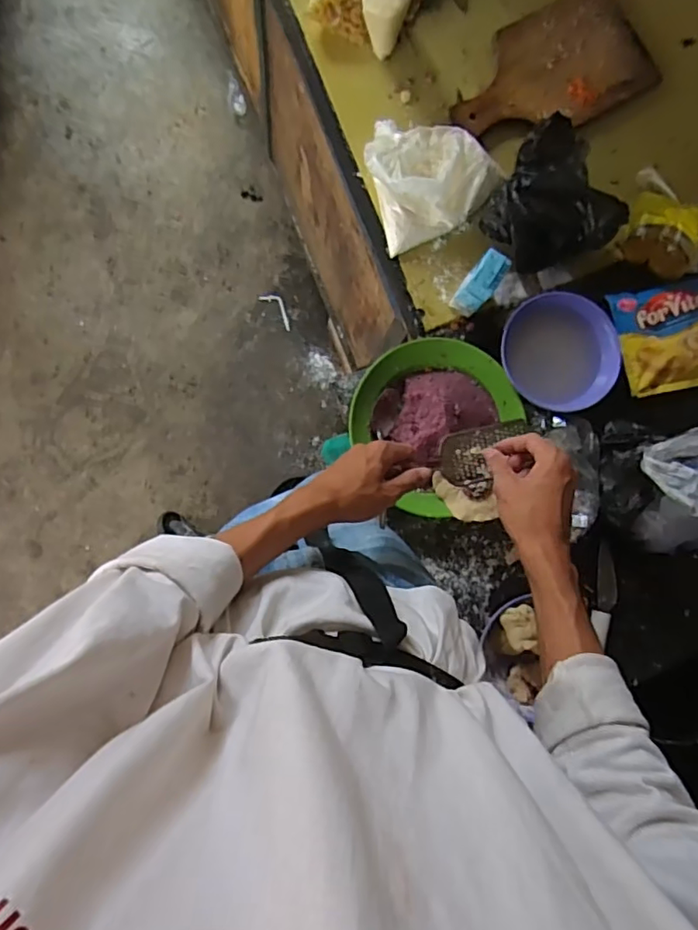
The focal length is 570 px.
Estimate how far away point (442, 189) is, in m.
0.694
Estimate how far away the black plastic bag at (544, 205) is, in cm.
72.9
